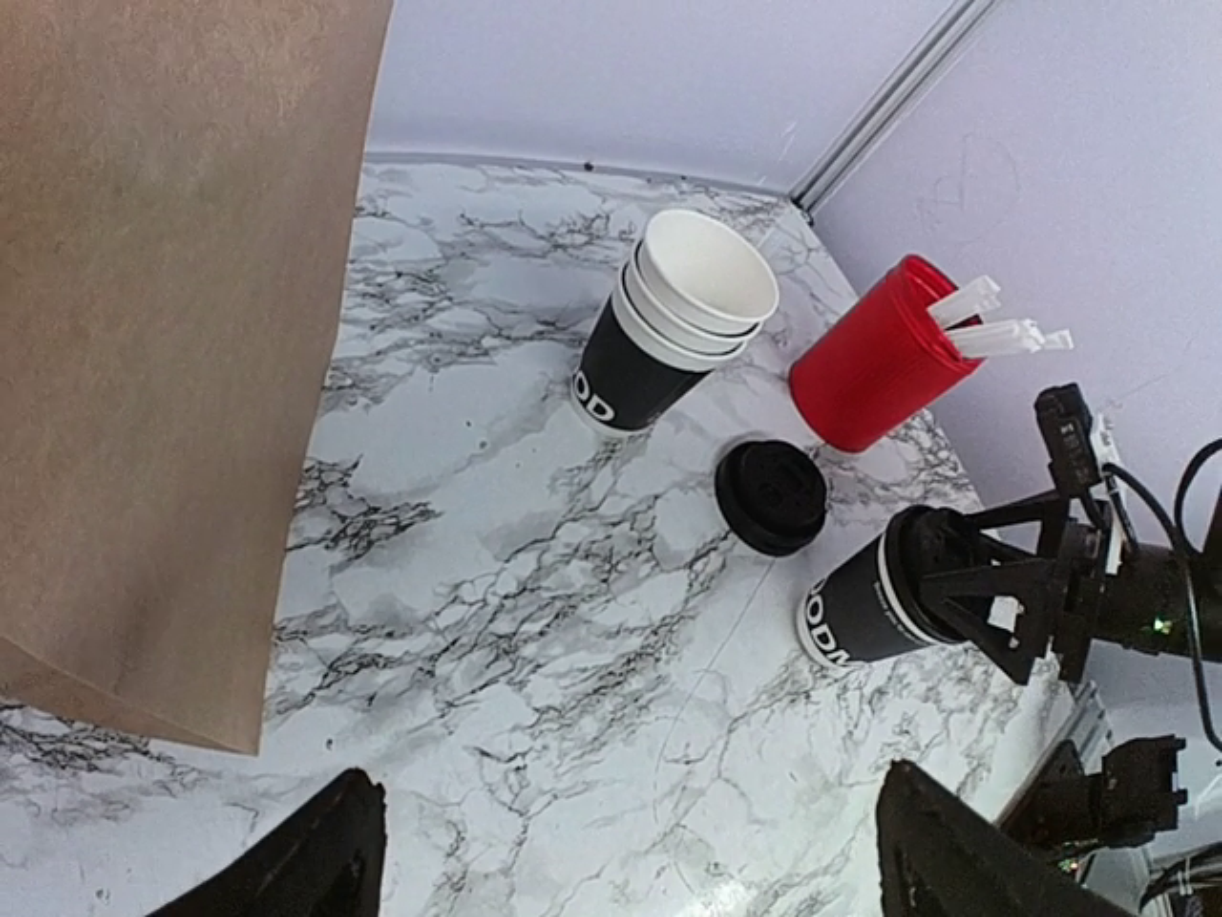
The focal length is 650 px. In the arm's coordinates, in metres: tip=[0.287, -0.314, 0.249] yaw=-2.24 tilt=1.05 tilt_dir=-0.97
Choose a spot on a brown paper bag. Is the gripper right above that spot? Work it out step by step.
Brown paper bag: pixel (184, 138)
Going straight down, the gripper lands at: (410, 810)
Offset right in the picture ≈ -0.096 m
Offset up in the picture ≈ 0.088 m
Picture right, in the arm's axes = (cos(yaw), sin(yaw)) = (cos(-2.24), sin(-2.24)) = (-0.620, -0.784)
Picture up, in the arm's axes = (-sin(yaw), cos(yaw)) = (0.784, -0.620)
Move = offset right · picture right + offset up · picture up = -0.096 · (-0.620, -0.784) + 0.088 · (0.784, -0.620) = (0.129, 0.021) m
Goal = tip + move = (0.287, -0.314) + (0.129, 0.021) = (0.416, -0.293) m
Length of the move = √(0.129² + 0.021²) = 0.131 m
Lined up (within 0.02 m)? 0.131 ≥ 0.02, so no
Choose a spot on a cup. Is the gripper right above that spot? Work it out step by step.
Cup: pixel (701, 268)
Going straight down, the gripper lands at: (410, 810)
Offset right in the picture ≈ 0.098 m
Offset up in the picture ≈ 0.273 m
Picture right, in the arm's axes = (cos(yaw), sin(yaw)) = (cos(-2.24), sin(-2.24)) = (-0.620, -0.784)
Picture up, in the arm's axes = (-sin(yaw), cos(yaw)) = (0.784, -0.620)
Move = offset right · picture right + offset up · picture up = 0.098 · (-0.620, -0.784) + 0.273 · (0.784, -0.620) = (0.153, -0.246) m
Goal = tip + move = (0.287, -0.314) + (0.153, -0.246) = (0.440, -0.560) m
Length of the move = √(0.153² + (-0.246)²) = 0.290 m
Lined up (within 0.02 m)? 0.290 ≥ 0.02, so no
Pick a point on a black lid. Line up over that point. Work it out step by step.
Black lid: pixel (770, 486)
Going straight down, the gripper lands at: (410, 810)
Offset right in the picture ≈ 0.220 m
Offset up in the picture ≈ 0.223 m
Picture right, in the arm's axes = (cos(yaw), sin(yaw)) = (cos(-2.24), sin(-2.24)) = (-0.620, -0.784)
Picture up, in the arm's axes = (-sin(yaw), cos(yaw)) = (0.784, -0.620)
Move = offset right · picture right + offset up · picture up = 0.220 · (-0.620, -0.784) + 0.223 · (0.784, -0.620) = (0.038, -0.311) m
Goal = tip + move = (0.287, -0.314) + (0.038, -0.311) = (0.325, -0.625) m
Length of the move = √(0.038² + (-0.311)²) = 0.313 m
Lined up before the move (within 0.02 m)? 0.313 ≥ 0.02, so no
